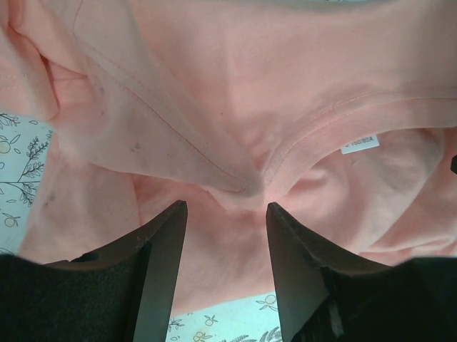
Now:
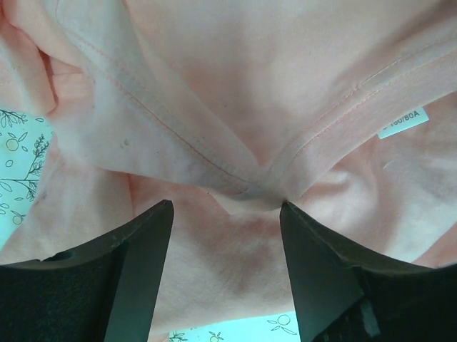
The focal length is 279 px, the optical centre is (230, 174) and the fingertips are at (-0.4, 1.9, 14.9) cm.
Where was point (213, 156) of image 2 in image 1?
[217, 160]
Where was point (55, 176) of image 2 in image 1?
[61, 177]
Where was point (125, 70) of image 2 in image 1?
[141, 83]
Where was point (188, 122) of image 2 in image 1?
[196, 129]
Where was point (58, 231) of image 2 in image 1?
[72, 230]
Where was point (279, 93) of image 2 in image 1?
[269, 103]
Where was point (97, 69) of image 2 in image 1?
[113, 80]
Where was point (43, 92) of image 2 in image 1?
[48, 97]
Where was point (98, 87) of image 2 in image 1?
[109, 95]
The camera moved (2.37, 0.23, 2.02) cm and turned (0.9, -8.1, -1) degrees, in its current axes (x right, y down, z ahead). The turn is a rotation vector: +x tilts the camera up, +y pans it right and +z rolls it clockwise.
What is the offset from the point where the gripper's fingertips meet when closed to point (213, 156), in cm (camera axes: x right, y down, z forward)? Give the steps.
Same point in image 1: (217, 160)
Lens distortion: small
With the camera's turn undone = (217, 160) rotated by (-0.9, 8.1, 1) degrees = (257, 164)
Shift in x = 257 - 213 = 44 px
Pixels from centre = 257 - 230 = 27 px
Depth = (focal length * move right - pixels from centre * move ahead) / shift = (279 * 2.37 - 27 * 2.02) / 44 = (661.23 - 54.54) / 44 = 606.69 / 44 = 13.8 cm
Right of the camera = (x - centre x) * depth / focal length = (213 - 230) * 13.8 / 279 = -0.8 cm
Down from the camera = (y - centre y) * depth / focal length = (156 - 174) * 13.8 / 279 = -0.9 cm
From the fingertips = (right, down, depth) - fingertips = (-0.8, -0.9, 13.8) - (-0.4, 1.9, 14.9) = (-0.4, -2.8, -1.1) cm
Is that point where the fingertips would close? no
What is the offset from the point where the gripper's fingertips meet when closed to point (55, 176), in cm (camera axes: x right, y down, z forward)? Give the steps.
Same point in image 1: (61, 177)
Lens distortion: small
With the camera's turn undone = (61, 177) rotated by (-0.9, 8.1, 1) degrees = (111, 179)
Shift in x = 111 - 55 = 56 px
Pixels from centre = 111 - 230 = -119 px
Depth = (focal length * move right - pixels from centre * move ahead) / shift = (279 * 2.37 - (-119) * 2.02) / 56 = (661.23 - (-240.38)) / 56 = 901.61 / 56 = 16.1 cm
Right of the camera: about -10.3 cm
Down from the camera: about 0.1 cm
From the fingertips = (right, down, depth) - fingertips = (-10.3, 0.1, 16.1) - (-0.4, 1.9, 14.9) = (-9.9, -1.8, 1.2) cm
Is that point where the fingertips would close? no
